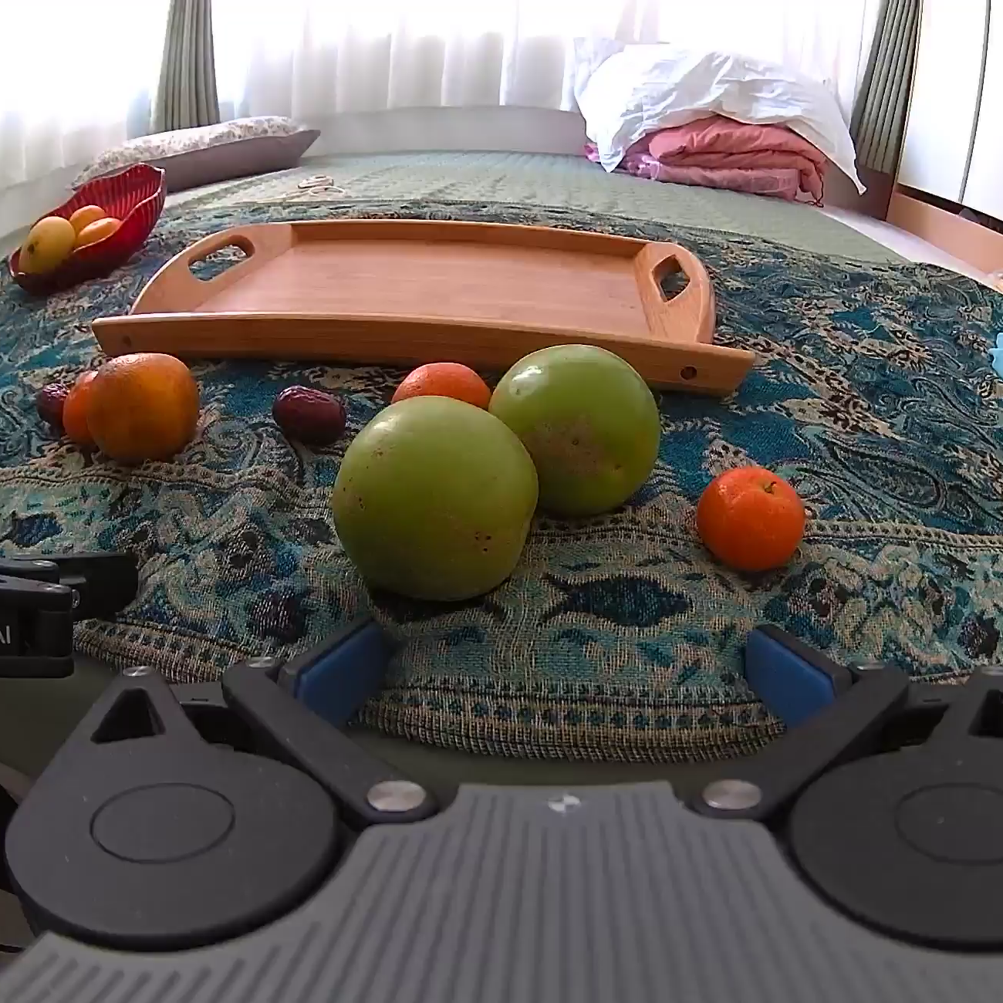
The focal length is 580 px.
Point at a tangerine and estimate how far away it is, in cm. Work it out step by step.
Position in the image: (455, 381)
Edges: (403, 381), (488, 386)
Apparent size = sqrt((488 - 403)**2 + (386 - 381)**2) = 85 px
Actual size ~ 3.1 cm
Depth = focal length * actual size / apparent size = 580 * 3.1 / 85 = 21.2 cm
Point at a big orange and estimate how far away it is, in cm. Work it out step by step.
Position in the image: (751, 517)
Edges: (705, 490), (796, 548)
Apparent size = sqrt((796 - 705)**2 + (548 - 490)**2) = 108 px
Actual size ~ 3.4 cm
Depth = focal length * actual size / apparent size = 580 * 3.4 / 108 = 18.3 cm
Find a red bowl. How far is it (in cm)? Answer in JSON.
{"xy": [133, 197], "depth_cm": 49.8}
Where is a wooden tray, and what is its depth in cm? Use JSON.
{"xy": [356, 290], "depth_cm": 34.3}
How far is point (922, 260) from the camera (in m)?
0.883
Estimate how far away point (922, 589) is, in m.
0.164
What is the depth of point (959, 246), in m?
1.099
